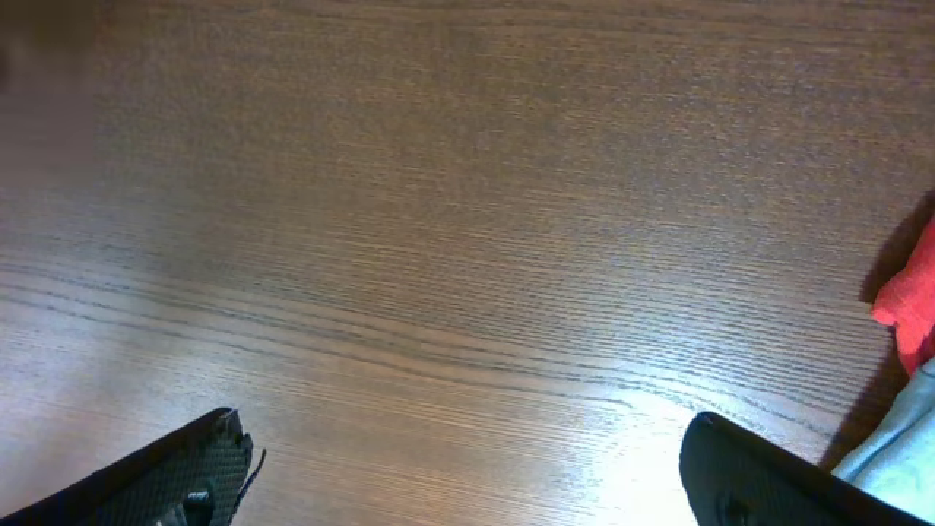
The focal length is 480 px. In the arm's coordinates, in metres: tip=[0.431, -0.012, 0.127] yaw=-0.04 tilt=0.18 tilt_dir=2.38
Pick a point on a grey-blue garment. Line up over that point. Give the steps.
Grey-blue garment: pixel (887, 466)
Going straight down, the gripper lands at: (504, 249)
Offset right in the image ≈ 0.176 m
Offset up in the image ≈ -0.089 m
Image right, in the arm's axes = (cos(yaw), sin(yaw)) = (cos(-0.04), sin(-0.04)) = (0.999, -0.040)
Image up, in the arm's axes = (-sin(yaw), cos(yaw)) = (0.040, 0.999)
Move = offset right · image right + offset up · image up = 0.176 · (0.999, -0.040) + (-0.089) · (0.040, 0.999) = (0.172, -0.096) m
Target = tip + move = (0.431, -0.012) + (0.172, -0.096) = (0.603, -0.108) m
Distance to move = √(0.172² + (-0.096)²) = 0.197 m
Lined up before the move (within 0.02 m)? 0.197 ≥ 0.02, so no
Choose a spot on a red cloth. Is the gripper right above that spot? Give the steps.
Red cloth: pixel (903, 306)
Going straight down, the gripper lands at: (504, 249)
Offset right in the image ≈ 0.165 m
Offset up in the image ≈ -0.012 m
Image right, in the arm's axes = (cos(yaw), sin(yaw)) = (cos(-0.04), sin(-0.04)) = (0.999, -0.040)
Image up, in the arm's axes = (-sin(yaw), cos(yaw)) = (0.040, 0.999)
Move = offset right · image right + offset up · image up = 0.165 · (0.999, -0.040) + (-0.012) · (0.040, 0.999) = (0.164, -0.019) m
Target = tip + move = (0.431, -0.012) + (0.164, -0.019) = (0.595, -0.031) m
Distance to move = √(0.164² + (-0.019)²) = 0.165 m
Lined up (within 0.02 m)? 0.165 ≥ 0.02, so no
